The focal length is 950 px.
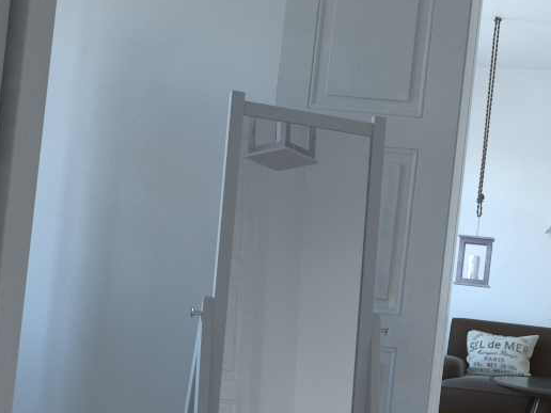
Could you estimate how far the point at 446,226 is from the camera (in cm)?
345

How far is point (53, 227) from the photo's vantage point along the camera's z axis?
12.9ft

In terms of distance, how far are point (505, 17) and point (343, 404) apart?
4077 mm

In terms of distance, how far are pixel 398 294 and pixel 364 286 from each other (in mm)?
603

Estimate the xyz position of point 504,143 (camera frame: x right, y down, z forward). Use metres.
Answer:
(1.78, -0.49, 7.36)

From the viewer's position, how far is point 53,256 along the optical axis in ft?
12.9

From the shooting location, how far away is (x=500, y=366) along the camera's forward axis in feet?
21.9

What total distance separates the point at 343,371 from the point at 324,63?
125 centimetres

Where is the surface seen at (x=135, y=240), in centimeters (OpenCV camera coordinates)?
(-56, 14, 383)

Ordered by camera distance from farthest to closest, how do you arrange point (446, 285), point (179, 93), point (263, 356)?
point (179, 93), point (446, 285), point (263, 356)

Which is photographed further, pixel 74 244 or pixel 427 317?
pixel 74 244

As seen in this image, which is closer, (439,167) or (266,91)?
(439,167)

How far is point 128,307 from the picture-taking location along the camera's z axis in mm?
3808

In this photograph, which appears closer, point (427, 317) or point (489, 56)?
point (427, 317)

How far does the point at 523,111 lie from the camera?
24.1 ft

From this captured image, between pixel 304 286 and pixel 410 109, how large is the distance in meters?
0.98

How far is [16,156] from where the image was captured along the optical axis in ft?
2.70

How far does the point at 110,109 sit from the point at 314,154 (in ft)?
4.50

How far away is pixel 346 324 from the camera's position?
2.78m

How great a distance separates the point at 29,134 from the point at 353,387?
6.78 ft

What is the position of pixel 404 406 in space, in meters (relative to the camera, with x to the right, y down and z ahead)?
(0.46, 0.71, 3.33)

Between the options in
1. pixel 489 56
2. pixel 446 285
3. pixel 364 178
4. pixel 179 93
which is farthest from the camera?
pixel 489 56

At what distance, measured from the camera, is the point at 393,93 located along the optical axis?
3444 millimetres
